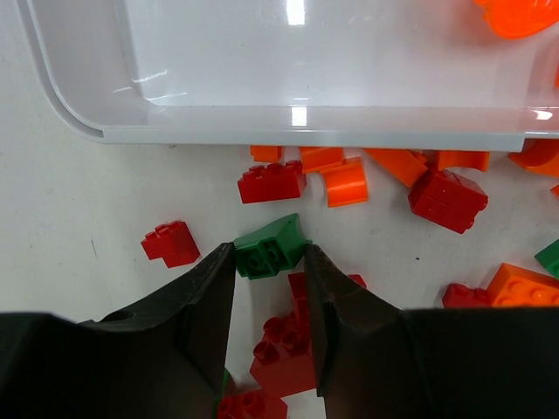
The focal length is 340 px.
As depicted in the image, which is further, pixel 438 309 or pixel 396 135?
pixel 396 135

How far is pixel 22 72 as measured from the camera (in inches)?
5.97

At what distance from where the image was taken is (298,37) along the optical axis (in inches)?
4.55

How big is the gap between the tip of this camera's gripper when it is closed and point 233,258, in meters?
0.016

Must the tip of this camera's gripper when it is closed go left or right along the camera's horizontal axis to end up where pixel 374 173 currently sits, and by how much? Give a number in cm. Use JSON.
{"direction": "right", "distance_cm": 4.2}

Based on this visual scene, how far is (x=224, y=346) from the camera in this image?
0.123 meters

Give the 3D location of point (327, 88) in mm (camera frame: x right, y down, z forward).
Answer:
(16, -44, 120)

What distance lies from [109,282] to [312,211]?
0.127 m

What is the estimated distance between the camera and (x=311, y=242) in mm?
152

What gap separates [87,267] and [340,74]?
0.170 m

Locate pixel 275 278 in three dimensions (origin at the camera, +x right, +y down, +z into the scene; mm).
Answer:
(-3, 31, 165)

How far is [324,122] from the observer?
0.325ft

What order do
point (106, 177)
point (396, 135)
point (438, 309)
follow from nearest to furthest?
point (438, 309), point (396, 135), point (106, 177)

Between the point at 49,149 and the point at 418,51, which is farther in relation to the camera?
the point at 49,149

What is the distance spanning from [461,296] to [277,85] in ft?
0.368

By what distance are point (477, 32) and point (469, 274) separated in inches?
3.59

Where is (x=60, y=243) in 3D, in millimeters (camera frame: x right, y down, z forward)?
(-124, 16, 190)

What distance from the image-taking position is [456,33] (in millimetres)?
105

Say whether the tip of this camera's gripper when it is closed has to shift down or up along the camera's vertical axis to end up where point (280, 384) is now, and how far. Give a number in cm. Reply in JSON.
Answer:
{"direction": "down", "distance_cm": 5.9}

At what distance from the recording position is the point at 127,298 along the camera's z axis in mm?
195

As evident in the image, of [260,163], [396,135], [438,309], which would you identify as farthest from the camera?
[260,163]

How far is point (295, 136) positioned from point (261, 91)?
43 millimetres

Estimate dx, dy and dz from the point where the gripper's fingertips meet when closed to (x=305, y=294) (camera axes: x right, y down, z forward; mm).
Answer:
(16, 19, 2)

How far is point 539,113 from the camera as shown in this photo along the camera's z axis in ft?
0.337

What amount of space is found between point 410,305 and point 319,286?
0.079m

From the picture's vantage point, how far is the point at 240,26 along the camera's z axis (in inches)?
4.65
